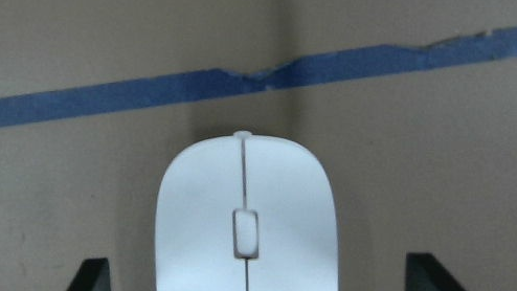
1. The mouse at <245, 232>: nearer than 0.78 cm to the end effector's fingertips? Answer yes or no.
No.
